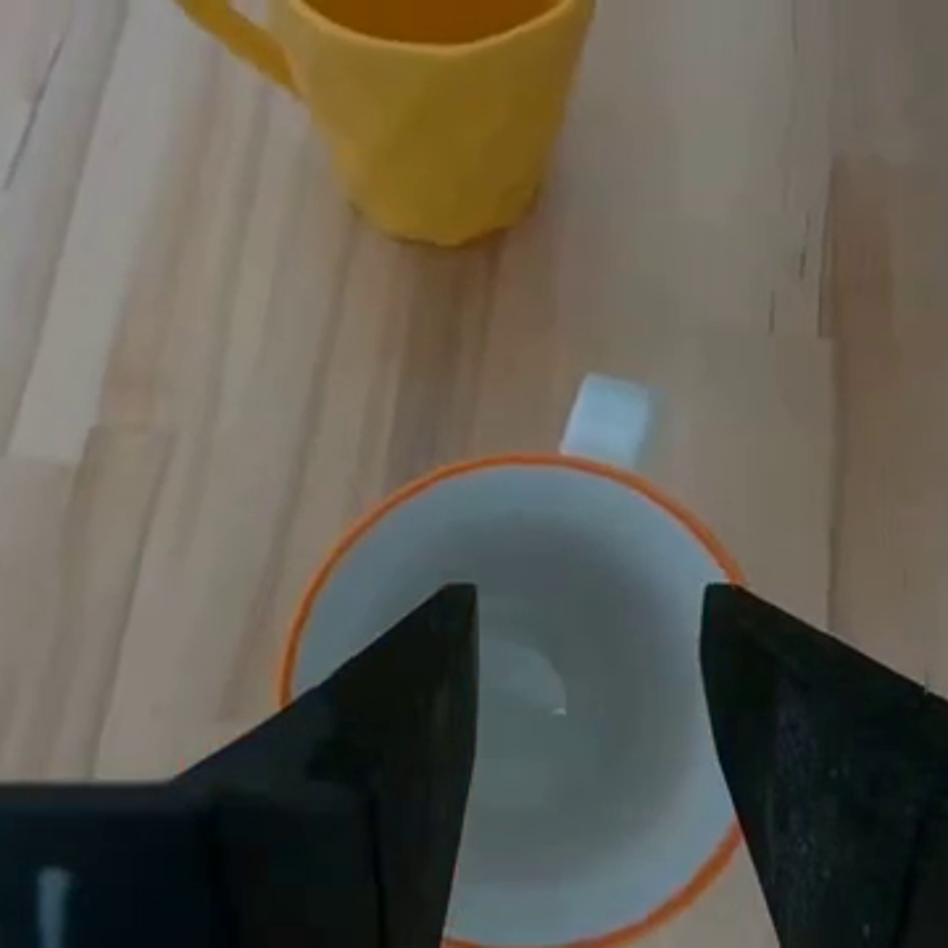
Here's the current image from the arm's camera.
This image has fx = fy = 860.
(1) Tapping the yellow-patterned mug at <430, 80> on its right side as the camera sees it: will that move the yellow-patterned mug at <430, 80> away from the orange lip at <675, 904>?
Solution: yes
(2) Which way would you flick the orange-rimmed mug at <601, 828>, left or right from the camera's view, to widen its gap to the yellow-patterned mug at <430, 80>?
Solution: right
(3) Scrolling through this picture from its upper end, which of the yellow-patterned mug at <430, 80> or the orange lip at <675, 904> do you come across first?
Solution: the yellow-patterned mug
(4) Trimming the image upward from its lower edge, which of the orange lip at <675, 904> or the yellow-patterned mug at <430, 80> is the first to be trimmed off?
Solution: the orange lip
